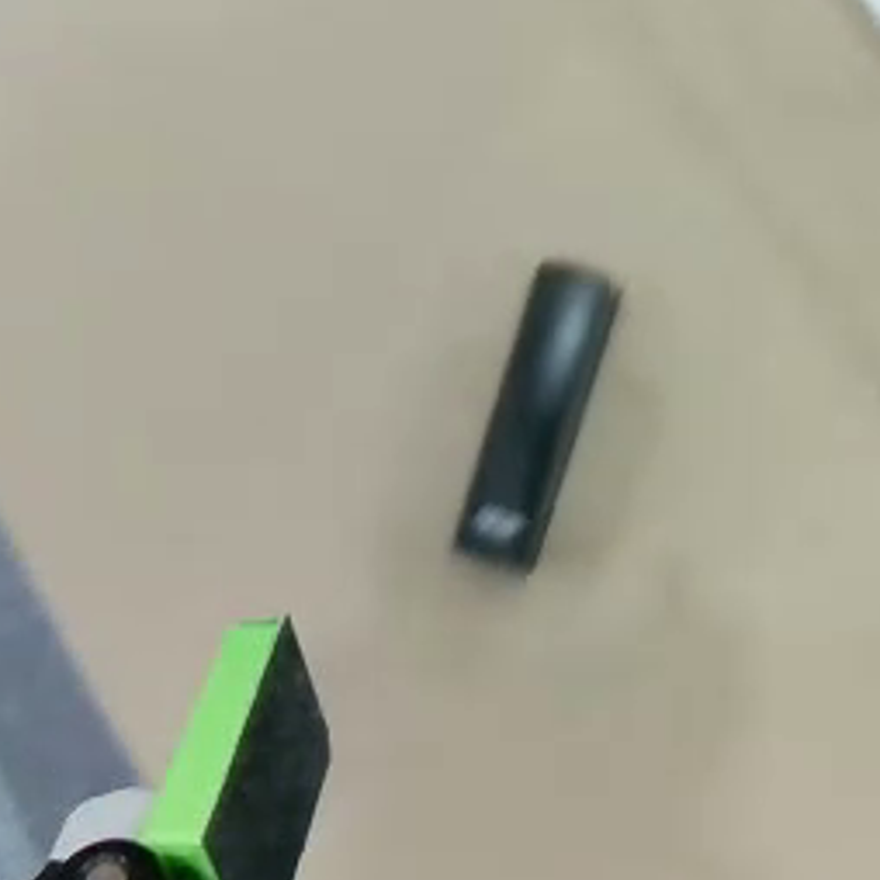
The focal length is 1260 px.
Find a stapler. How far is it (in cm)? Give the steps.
Location: (538, 417)
Opposite edges: (491, 561), (584, 267)
Size in pixels = sqrt((584 - 491)**2 + (561 - 267)**2) = 308 px
Actual size ~ 11.1 cm
Distance = focal length * actual size / size in pixels = 1260 * 11.1 / 308 = 45.4 cm
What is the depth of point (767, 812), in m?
0.453
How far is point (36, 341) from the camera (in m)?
0.500
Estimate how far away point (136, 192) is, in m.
0.514
